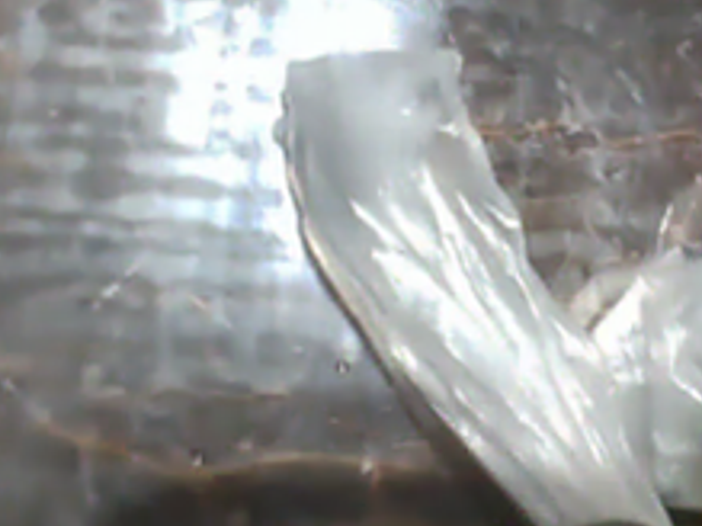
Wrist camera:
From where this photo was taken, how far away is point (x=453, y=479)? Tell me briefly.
Roughly 30.9 cm from the viewpoint.
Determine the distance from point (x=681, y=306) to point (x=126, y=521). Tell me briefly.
About 12.2 cm.
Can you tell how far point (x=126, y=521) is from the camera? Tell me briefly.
Roughly 30.4 cm from the viewpoint.
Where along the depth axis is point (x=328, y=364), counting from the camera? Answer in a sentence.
Point (x=328, y=364) sits about 30.7 cm away.
